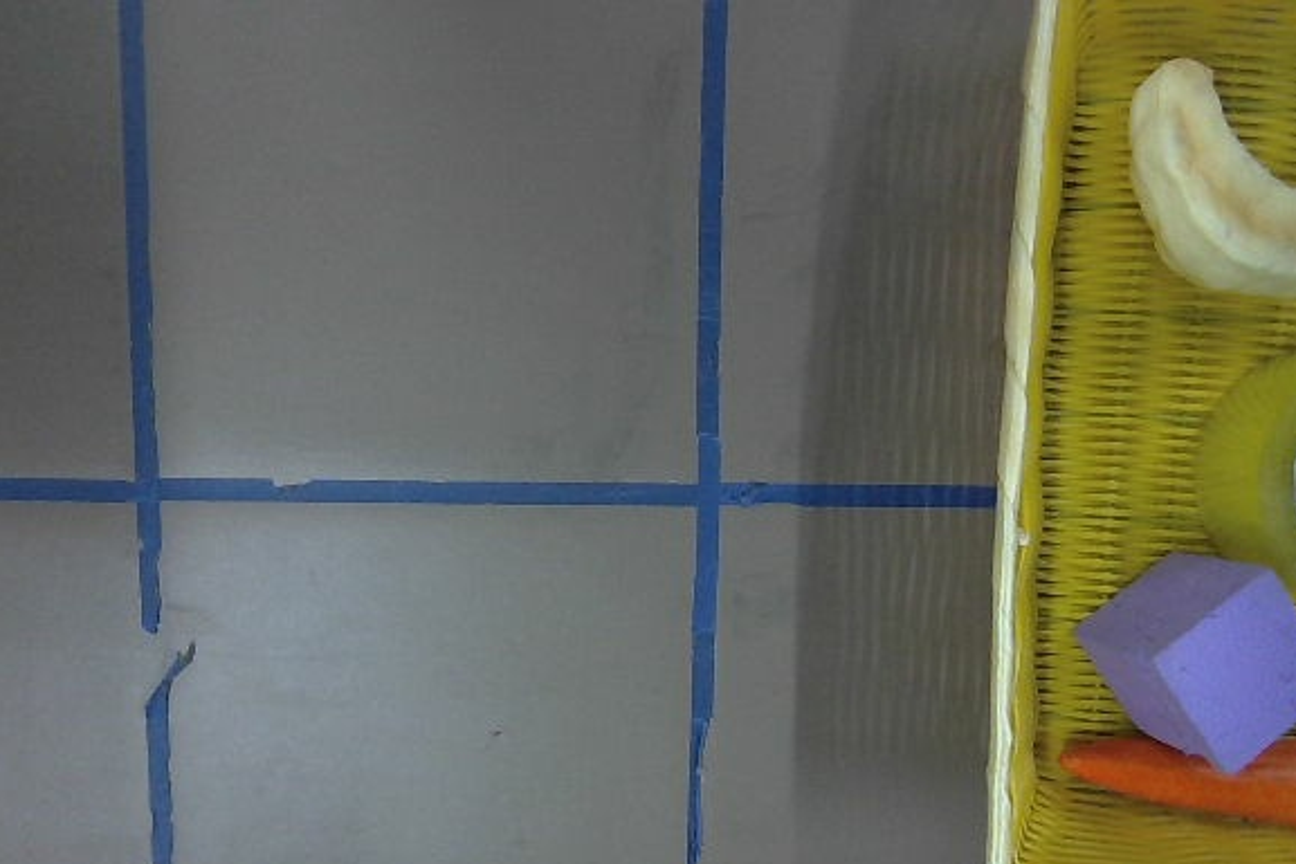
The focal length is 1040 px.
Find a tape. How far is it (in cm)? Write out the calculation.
Pixel: (1261, 432)
Edges: (1290, 355), (1290, 584)
Size in the image = 584 - 355 = 229 px
Physical size ~ 9.5 cm
Depth = focal length * physical size / size in the image = 1040 * 9.5 / 229 = 43.1 cm
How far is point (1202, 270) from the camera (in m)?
0.410
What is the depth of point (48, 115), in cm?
42.8
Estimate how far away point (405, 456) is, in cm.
45.0
